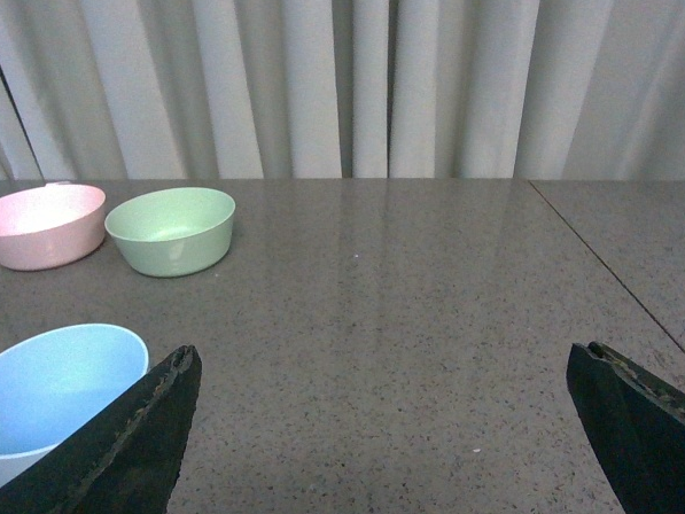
Give me the fingertip distance to the pink bowl @ column 60, row 226. Answer: I'd put it at 405 mm.
